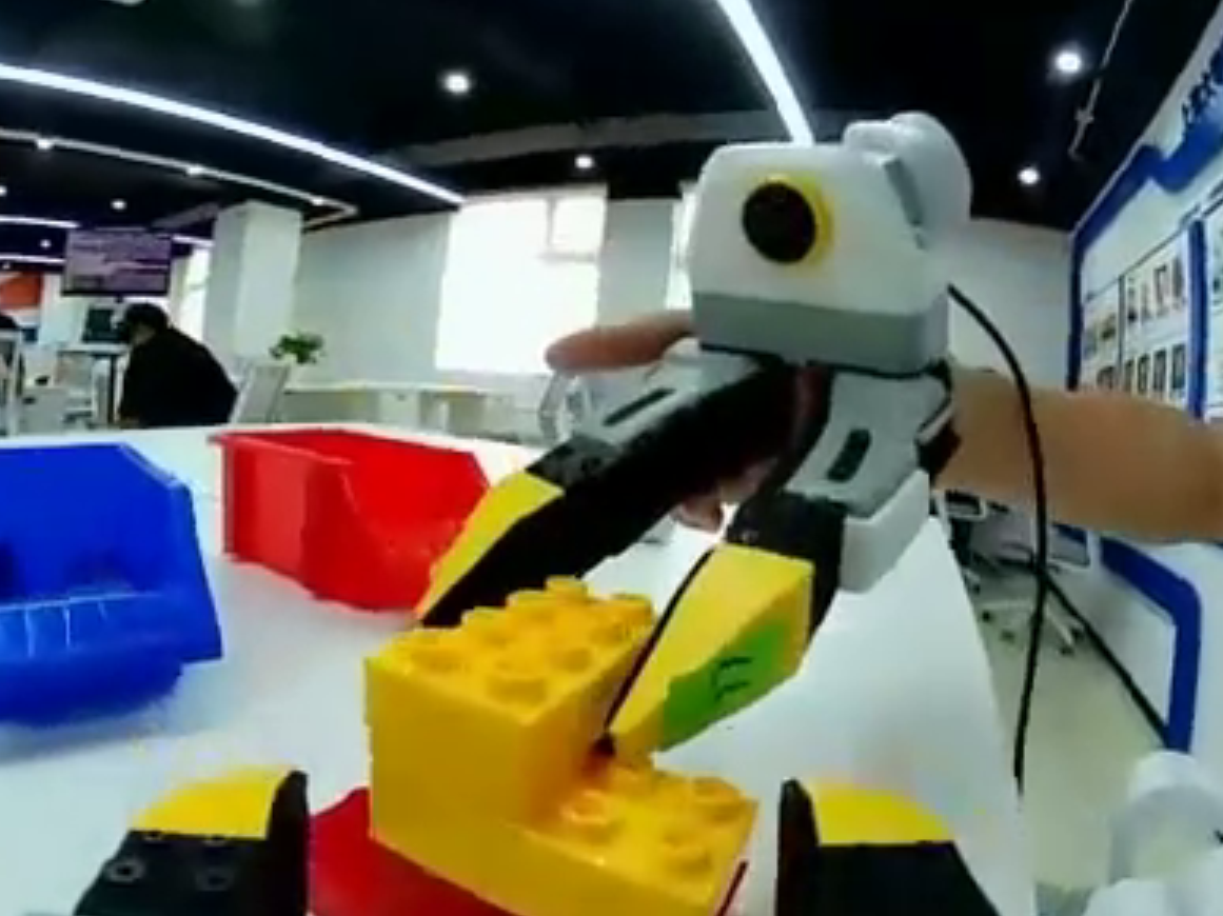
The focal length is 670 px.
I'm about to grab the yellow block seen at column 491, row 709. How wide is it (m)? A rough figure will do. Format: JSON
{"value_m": 0.04}

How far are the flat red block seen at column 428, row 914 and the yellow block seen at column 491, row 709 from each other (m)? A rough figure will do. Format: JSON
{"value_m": 0.06}

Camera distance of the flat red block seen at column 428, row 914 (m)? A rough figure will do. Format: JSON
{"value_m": 0.12}

